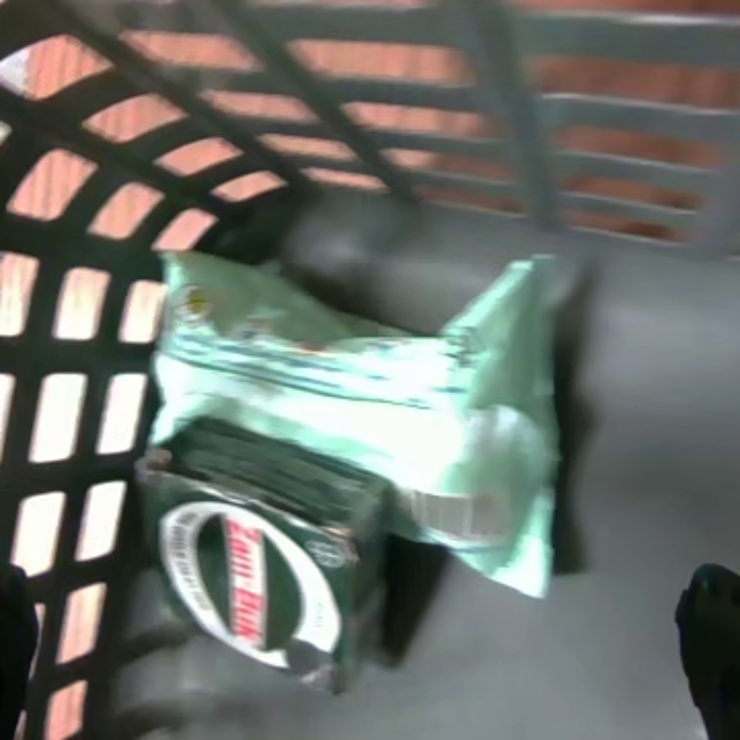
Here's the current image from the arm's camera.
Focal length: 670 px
[INFO] the pale green wipes packet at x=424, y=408 left or right of hand: right
[INFO] the pale green wipes packet forward separation from fingertips along the gripper's axis: 6.1cm
